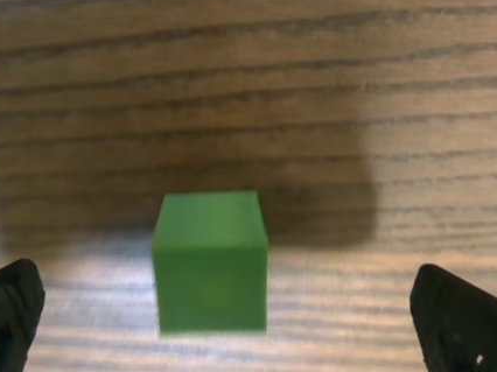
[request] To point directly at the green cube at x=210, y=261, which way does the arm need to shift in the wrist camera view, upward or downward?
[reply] Needs to go up.
